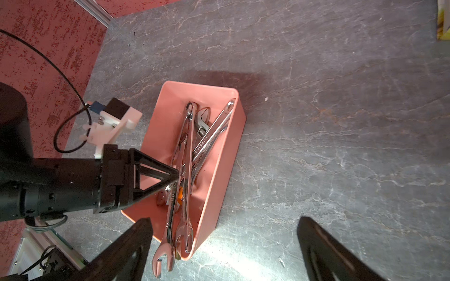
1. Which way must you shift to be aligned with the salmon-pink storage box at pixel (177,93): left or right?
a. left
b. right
a. left
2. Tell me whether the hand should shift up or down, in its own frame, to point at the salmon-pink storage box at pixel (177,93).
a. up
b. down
a. up
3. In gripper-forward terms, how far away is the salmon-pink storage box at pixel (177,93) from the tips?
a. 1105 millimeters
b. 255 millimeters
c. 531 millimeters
b. 255 millimeters
